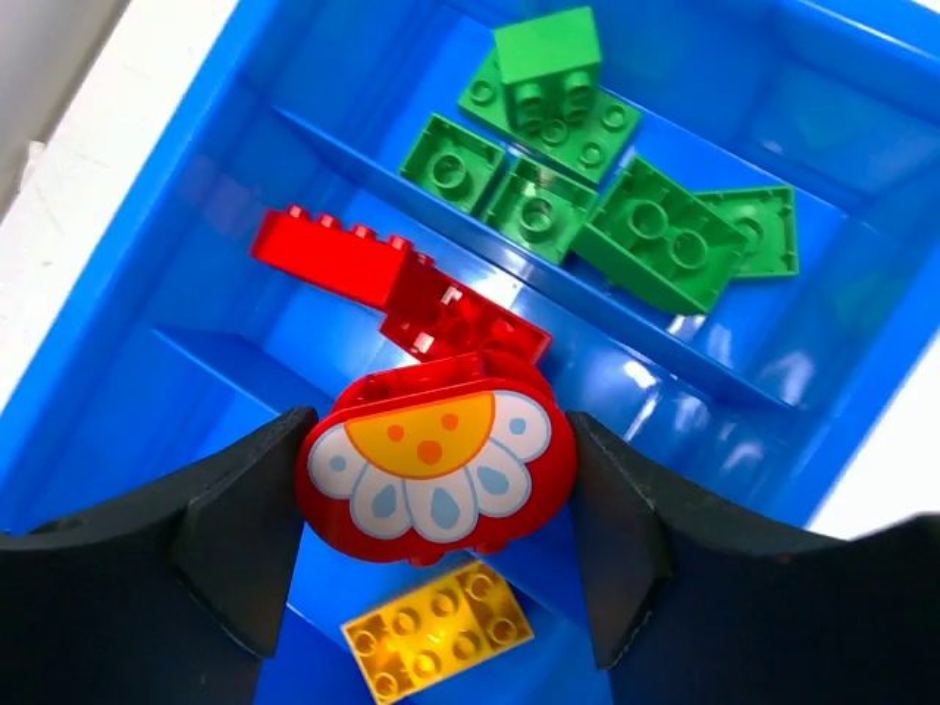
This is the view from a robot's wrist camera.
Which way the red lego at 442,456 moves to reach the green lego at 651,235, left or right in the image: right.
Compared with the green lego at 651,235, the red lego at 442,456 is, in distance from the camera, closer.
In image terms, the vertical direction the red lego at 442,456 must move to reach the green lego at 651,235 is up.
